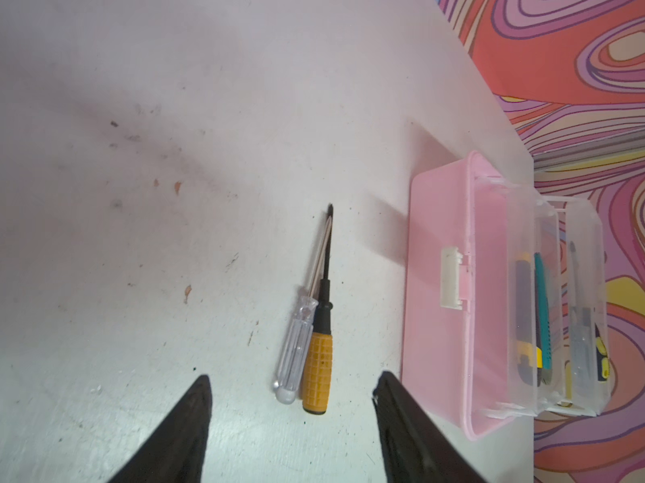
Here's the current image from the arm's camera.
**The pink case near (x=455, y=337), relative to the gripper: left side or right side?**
Hmm, right.

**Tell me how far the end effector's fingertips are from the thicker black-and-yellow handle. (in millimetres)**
128 millimetres from the fingertips.

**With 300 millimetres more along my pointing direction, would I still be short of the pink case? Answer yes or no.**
no

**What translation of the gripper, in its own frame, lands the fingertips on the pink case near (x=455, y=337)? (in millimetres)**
It's 158 millimetres right, 109 millimetres down and 128 millimetres forward.

